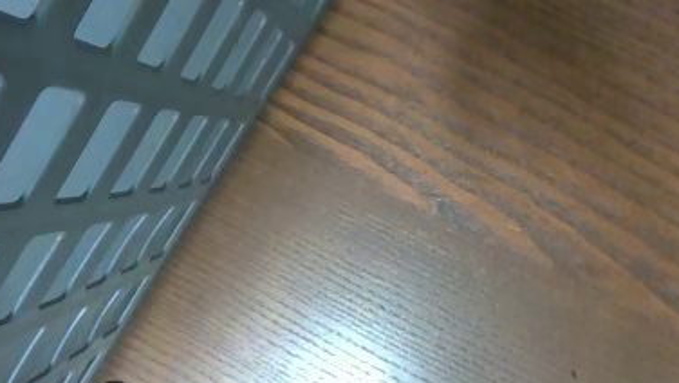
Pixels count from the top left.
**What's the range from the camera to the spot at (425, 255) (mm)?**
I'd estimate 274 mm.

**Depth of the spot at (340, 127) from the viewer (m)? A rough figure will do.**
Approximately 0.28 m.

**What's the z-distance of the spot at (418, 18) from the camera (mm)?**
It's about 275 mm away.

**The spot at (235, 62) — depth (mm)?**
Roughly 194 mm from the viewpoint.

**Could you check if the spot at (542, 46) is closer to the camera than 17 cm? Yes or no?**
No.

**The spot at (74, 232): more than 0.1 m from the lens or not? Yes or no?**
Yes.

